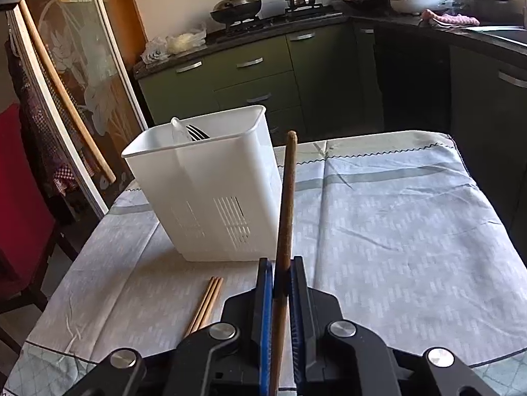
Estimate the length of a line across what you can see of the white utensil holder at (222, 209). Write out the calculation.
True size: about 16.4 cm
Edge pixels: (193, 117), (216, 261)
Size in pixels = sqrt((216 - 193)^2 + (261 - 117)^2) = 146 px
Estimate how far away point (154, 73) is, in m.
1.585
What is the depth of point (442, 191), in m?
0.365
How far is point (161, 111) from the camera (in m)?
1.719
